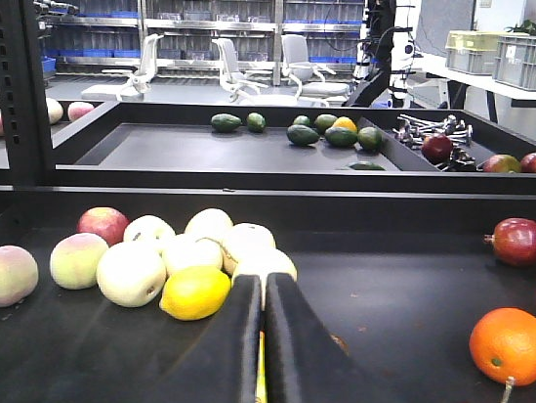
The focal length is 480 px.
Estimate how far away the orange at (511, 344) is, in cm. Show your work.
True size ≈ 8.0 cm
Endpoints: (494, 380), (527, 313)
Size in pixels = √((527 - 494)² + (380 - 313)²) = 75 px
Distance from the camera = focal length · true size / size in pixels = 480 · 8.0 / 75 = 51.2 cm
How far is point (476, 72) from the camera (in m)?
2.640
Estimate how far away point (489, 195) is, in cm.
86.8
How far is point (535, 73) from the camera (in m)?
2.156
